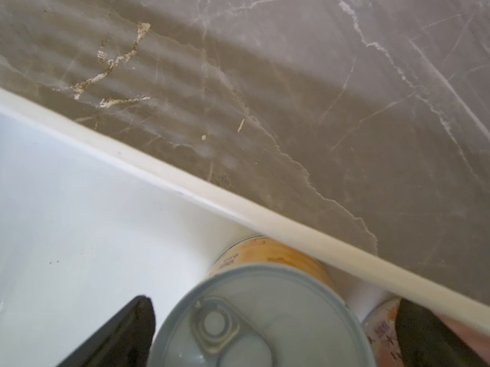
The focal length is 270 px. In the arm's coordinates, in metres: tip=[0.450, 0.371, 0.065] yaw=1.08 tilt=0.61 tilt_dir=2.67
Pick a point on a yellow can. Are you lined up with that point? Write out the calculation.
Yellow can: pixel (265, 331)
Where the gripper would land if lowered straight down: (271, 311)
Offset right in the image ~ -0.001 m
Offset up in the image ~ -0.005 m
Image right, in the arm's axes = (cos(yaw), sin(yaw)) = (cos(1.08), sin(1.08)) = (0.471, 0.882)
Image up, in the arm's axes = (-sin(yaw), cos(yaw)) = (-0.882, 0.471)
Move = offset right * image right + offset up * image up = -0.001 * (0.471, 0.882) + (-0.005) * (-0.882, 0.471) = (0.004, -0.003) m
New position = tip + move = (0.450, 0.371) + (0.004, -0.003) = (0.454, 0.368) m
Distance to move = sqrt(0.004**2 + (-0.003)**2) = 0.005 m
Lined up (within 0.02 m)? 0.005 < 0.02, so yes
